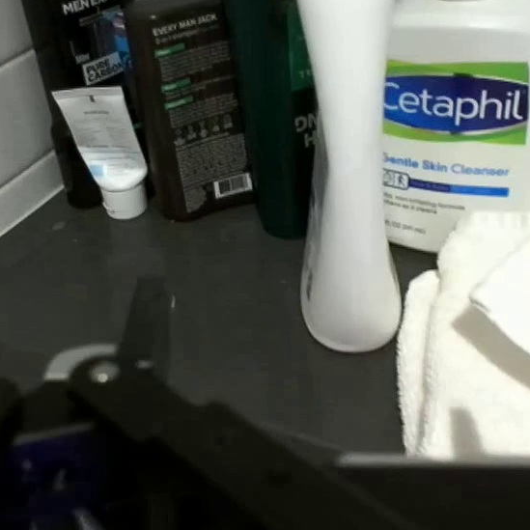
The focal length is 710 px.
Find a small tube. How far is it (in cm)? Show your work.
Pixel: (110, 152)
Edge pixels: (85, 88), (141, 213)
Apparent size = √((141 - 85)² + (213 - 88)²) = 137 px
Actual size ≈ 9.0 cm
Depth = focal length · actual size / apparent size = 710 · 9.0 / 137 = 46.6 cm
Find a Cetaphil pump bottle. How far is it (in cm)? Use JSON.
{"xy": [461, 114], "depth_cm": 35.1}
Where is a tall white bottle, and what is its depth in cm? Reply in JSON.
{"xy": [350, 123], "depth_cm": 27.6}
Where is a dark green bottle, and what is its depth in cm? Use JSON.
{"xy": [279, 75], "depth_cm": 36.6}
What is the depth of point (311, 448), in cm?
30.7
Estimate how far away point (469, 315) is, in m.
0.320
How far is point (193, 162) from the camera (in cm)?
43.7
